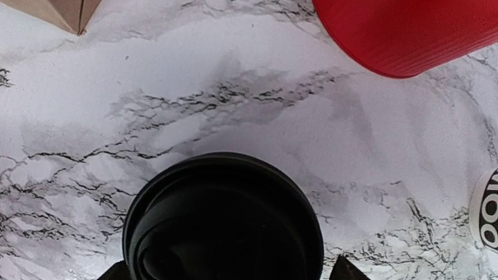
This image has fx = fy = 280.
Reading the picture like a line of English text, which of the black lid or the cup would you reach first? the black lid
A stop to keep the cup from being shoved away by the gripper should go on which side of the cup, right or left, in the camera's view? right
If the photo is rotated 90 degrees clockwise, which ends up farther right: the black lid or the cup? the cup
